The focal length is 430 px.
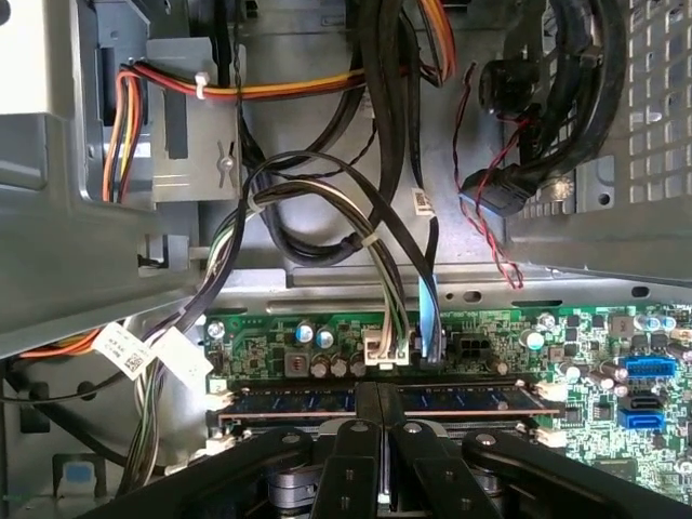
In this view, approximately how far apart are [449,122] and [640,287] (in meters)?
0.127

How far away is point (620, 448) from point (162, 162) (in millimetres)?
243

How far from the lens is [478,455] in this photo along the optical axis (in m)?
0.105

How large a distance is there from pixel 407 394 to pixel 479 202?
87 millimetres

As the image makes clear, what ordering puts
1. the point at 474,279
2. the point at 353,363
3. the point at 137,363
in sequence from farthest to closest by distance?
the point at 474,279, the point at 353,363, the point at 137,363

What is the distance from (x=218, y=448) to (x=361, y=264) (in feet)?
0.350

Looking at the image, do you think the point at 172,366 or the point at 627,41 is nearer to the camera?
the point at 627,41

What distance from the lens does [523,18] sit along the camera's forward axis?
0.187 metres

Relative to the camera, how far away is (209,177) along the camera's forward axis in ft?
0.518

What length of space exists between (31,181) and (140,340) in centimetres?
9.4

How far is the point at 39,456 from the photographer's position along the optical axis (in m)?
0.217

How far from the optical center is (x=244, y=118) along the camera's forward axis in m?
0.213

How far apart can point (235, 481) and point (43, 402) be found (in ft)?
0.575

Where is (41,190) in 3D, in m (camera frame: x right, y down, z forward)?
(-0.071, -0.017, 0.099)

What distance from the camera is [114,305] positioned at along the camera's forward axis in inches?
4.92

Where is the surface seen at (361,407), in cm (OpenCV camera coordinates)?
(0.5, 4.6, 13.7)

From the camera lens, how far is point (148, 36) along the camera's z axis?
15.6 centimetres

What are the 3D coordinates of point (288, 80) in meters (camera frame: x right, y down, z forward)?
(-0.029, -0.091, 0.212)

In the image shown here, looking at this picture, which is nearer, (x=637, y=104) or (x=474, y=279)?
(x=637, y=104)

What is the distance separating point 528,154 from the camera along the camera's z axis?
0.537 feet

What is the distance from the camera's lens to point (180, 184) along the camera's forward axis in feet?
0.519

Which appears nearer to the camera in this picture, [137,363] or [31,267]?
[31,267]

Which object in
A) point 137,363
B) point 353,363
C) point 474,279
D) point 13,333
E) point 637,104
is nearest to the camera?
point 13,333
